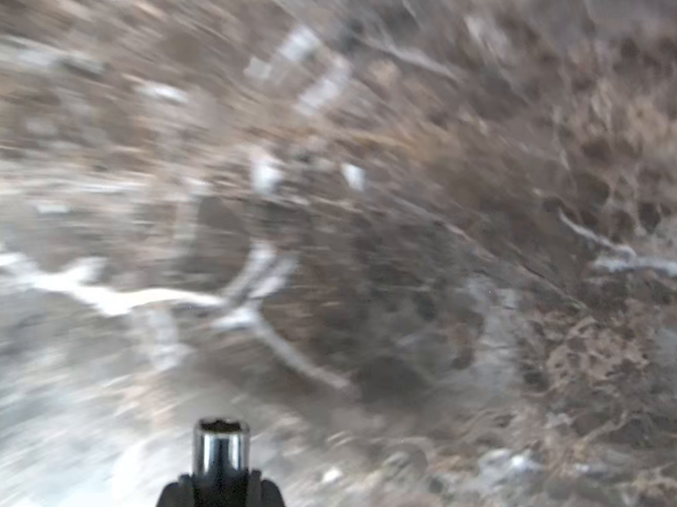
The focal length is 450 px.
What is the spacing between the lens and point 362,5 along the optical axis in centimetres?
17.0

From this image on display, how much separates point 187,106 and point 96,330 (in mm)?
83

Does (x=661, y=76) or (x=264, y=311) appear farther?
(x=661, y=76)

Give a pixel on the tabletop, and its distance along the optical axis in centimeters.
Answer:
(342, 159), 16.6 centimeters

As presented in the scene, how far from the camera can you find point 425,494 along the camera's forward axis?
16.7 centimetres

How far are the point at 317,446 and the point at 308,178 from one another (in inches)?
3.39

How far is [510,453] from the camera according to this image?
0.565ft

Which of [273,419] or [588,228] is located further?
[588,228]

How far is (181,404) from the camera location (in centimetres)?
15.2

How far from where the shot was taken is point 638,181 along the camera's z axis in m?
0.18

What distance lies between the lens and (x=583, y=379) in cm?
17.8

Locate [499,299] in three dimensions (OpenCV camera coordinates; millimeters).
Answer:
(50, 14, 174)

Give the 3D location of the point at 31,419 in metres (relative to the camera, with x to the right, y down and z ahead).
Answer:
(-0.109, 0.056, 0.142)

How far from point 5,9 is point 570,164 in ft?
0.69

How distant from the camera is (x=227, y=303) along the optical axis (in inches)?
6.17

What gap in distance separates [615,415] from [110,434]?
6.61 inches

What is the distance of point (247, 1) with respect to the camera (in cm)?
16.2
